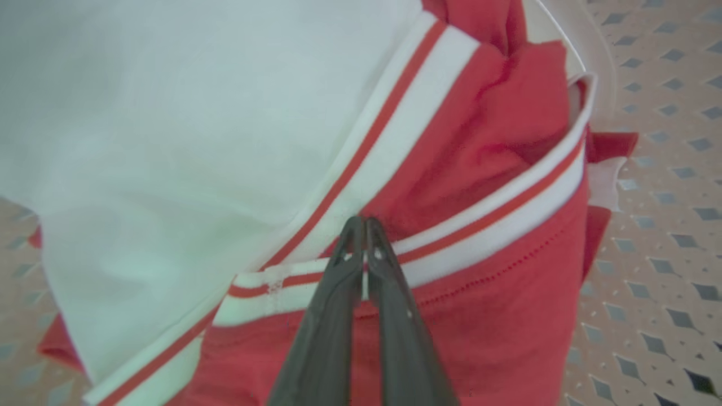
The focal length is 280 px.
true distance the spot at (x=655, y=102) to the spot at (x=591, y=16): 4.5 cm.
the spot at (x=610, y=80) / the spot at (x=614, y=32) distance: 2.0 cm.
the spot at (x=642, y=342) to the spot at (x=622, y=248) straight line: 3.6 cm.
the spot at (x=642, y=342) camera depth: 8.9 cm.
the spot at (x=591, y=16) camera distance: 10.7 cm.
